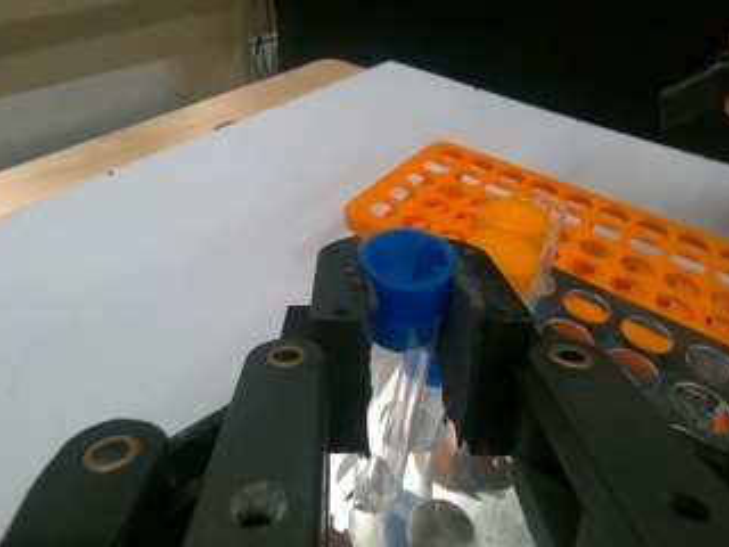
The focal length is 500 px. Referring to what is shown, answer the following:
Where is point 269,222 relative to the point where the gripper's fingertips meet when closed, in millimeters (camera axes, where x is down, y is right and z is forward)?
(-39, -75, 244)

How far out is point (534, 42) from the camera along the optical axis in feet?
3.677

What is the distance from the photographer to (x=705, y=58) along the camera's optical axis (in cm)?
93.1

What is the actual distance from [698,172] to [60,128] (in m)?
2.046

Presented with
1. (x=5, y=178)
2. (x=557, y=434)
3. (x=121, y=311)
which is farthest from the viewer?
(x=5, y=178)

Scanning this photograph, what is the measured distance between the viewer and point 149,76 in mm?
2215

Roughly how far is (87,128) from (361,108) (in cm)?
179.8

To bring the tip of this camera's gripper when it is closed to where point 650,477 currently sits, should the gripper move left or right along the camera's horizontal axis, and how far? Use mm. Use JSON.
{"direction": "right", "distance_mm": 23}

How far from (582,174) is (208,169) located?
12.70 inches

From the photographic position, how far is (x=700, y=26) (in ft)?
3.002

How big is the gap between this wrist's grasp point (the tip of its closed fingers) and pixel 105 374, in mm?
197

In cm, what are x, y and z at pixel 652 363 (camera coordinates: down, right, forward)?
(3.3, 10.5, 18.3)

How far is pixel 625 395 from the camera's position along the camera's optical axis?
6.3 centimetres

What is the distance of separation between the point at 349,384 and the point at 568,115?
3.975 ft

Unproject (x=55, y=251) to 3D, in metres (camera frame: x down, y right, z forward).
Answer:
(-0.014, -0.201, 0.314)

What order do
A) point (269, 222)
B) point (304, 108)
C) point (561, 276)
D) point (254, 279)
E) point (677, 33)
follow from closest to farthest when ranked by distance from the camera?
1. point (561, 276)
2. point (254, 279)
3. point (269, 222)
4. point (304, 108)
5. point (677, 33)

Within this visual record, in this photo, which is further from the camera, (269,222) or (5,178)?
(5,178)

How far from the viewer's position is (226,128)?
0.468 meters

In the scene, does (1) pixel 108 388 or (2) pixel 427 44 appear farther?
(2) pixel 427 44

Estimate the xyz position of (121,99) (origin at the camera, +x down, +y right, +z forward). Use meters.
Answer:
(-0.753, -1.049, 2.093)

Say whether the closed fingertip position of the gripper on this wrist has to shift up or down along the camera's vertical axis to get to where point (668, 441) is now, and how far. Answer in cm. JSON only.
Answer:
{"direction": "down", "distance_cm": 1.7}

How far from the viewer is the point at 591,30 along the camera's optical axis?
1.032 meters

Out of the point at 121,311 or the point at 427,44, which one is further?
the point at 427,44

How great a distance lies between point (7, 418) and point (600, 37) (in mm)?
1172

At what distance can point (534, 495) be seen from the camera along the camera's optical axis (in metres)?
0.072

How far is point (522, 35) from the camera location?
113.0 cm

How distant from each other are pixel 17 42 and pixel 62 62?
13.0 cm
